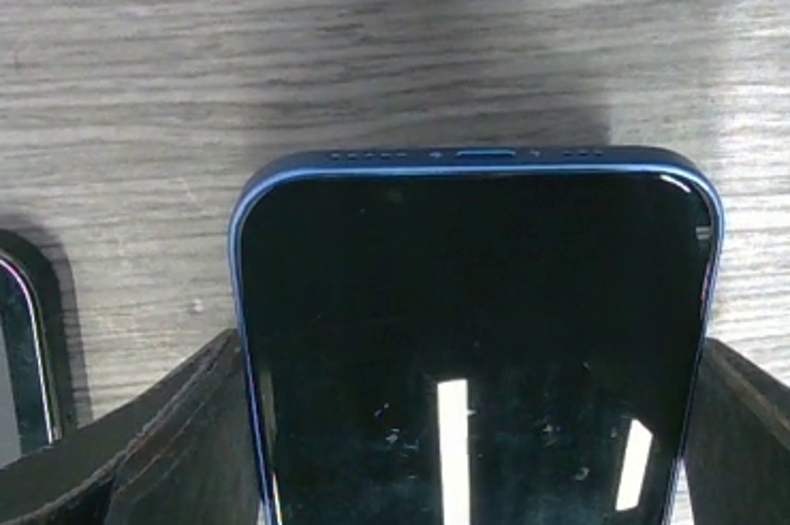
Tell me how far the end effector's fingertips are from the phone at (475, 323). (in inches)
About 1.0 inches

